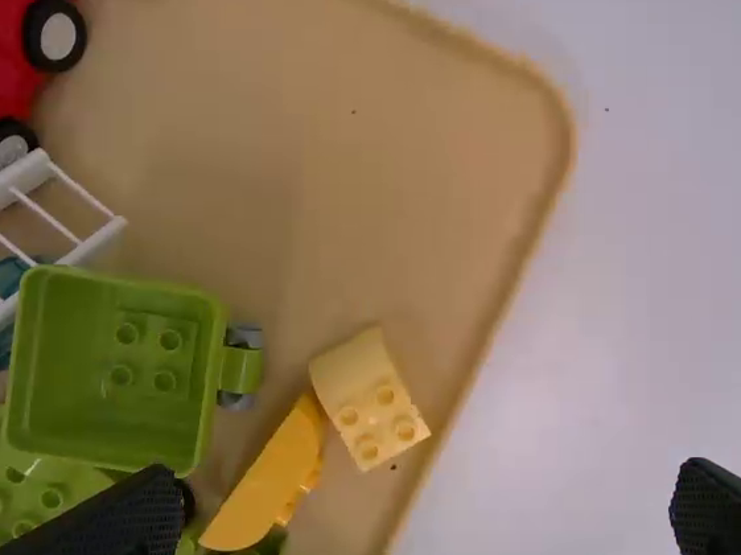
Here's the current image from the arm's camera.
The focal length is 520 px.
From the wrist cam's viewpoint, getting the tool on the red car means going up.
The sideways and vertical offset from the gripper's axis to the tray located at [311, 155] is forty-eight millimetres to the left and thirty-four millimetres up.
The side-to-side move that centers the gripper on the pale yellow brick is twenty-three millimetres to the left.
Along the camera's viewing axis, the tray is two hundred thirteen millimetres out.
The lateral correction needed for the red car is to the left.
Depth-wise, along the approach, the pale yellow brick lies in front of the fingers by ninety-six millimetres.
